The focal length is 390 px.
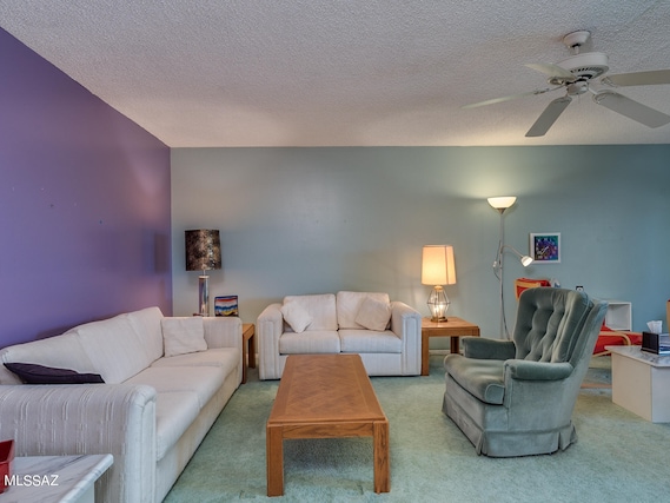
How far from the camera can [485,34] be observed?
231 cm

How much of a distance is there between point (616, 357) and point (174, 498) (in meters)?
3.46

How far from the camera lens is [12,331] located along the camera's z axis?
2.28 metres

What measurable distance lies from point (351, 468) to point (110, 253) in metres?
2.59

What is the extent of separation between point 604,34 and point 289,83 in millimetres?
2055

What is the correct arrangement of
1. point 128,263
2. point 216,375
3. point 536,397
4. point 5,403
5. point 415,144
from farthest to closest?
point 415,144 > point 128,263 > point 216,375 > point 536,397 > point 5,403

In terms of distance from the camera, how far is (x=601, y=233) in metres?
4.95

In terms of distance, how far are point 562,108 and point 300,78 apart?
1776mm

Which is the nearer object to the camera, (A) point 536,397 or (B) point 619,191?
(A) point 536,397

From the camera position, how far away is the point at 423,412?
3.09 m

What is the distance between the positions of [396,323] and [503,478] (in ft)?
6.63

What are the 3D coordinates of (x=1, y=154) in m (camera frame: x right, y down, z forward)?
(-1.89, -0.55, 2.20)

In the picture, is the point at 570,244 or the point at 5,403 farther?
the point at 570,244

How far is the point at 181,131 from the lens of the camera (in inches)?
162

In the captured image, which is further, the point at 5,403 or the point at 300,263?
the point at 300,263

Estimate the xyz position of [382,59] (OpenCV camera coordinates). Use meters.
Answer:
(0.31, -1.28, 2.60)

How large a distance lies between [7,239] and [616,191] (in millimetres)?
6130

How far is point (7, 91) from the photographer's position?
7.38ft

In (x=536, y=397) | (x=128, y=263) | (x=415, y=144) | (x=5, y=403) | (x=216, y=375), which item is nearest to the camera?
(x=5, y=403)

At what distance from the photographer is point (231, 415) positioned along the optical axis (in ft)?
10.1

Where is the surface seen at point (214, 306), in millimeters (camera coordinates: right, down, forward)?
(-1345, 619, 4349)

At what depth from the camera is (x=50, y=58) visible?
2526mm

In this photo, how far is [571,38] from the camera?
7.61 ft
